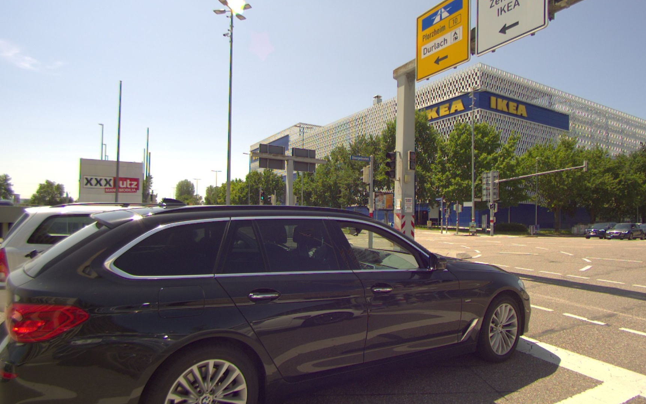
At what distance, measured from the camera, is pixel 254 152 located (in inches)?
1062

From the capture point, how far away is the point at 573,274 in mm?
8972

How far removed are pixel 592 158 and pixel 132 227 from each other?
60.5 meters

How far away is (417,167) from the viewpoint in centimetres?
5760

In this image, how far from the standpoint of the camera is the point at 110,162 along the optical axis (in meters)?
32.8

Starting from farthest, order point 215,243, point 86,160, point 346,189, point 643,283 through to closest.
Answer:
point 346,189, point 86,160, point 643,283, point 215,243

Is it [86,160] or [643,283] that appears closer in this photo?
[643,283]

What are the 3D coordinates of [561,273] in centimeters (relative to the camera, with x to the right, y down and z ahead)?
(575, 166, 903)

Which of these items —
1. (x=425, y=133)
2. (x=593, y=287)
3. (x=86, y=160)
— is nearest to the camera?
(x=593, y=287)

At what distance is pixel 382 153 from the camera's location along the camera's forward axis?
66.2m

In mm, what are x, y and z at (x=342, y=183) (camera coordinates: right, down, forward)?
(3812, -3447, 74357)

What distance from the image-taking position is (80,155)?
31.8 m

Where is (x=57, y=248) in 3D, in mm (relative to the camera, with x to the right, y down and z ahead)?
(-1487, 249, 2032)

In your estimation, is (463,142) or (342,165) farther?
(342,165)

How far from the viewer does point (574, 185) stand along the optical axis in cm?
4993

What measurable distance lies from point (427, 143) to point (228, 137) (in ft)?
150

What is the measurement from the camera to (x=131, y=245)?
2.13 m

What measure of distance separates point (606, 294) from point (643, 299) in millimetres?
507

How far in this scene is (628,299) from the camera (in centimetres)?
649

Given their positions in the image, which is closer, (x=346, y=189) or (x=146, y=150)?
(x=146, y=150)

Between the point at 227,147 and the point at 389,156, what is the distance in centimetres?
1441

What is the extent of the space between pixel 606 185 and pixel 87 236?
65.5 metres

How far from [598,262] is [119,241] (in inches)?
518
